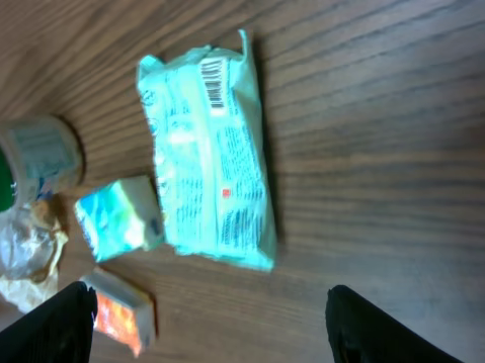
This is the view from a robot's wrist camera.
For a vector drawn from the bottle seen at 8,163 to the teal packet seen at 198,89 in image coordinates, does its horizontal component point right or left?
right
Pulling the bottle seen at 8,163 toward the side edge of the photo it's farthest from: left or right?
right
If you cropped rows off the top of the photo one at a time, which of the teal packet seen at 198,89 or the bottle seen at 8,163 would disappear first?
the teal packet
